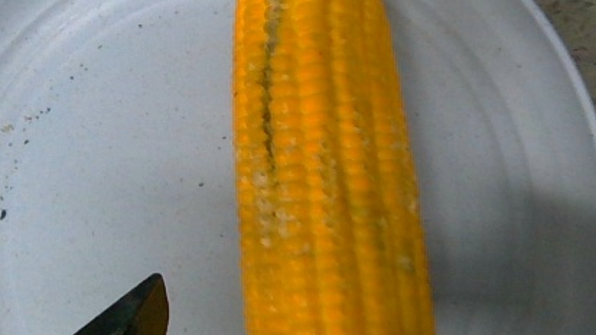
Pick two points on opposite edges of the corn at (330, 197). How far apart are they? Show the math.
Real size: about 4.5 cm
Edge pixels: (239, 205), (415, 190)
Apparent size = sqrt((415 - 239)^2 + (205 - 190)^2) = 177 px
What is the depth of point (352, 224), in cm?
13.4
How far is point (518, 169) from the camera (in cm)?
17.4
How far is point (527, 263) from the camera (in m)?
0.169
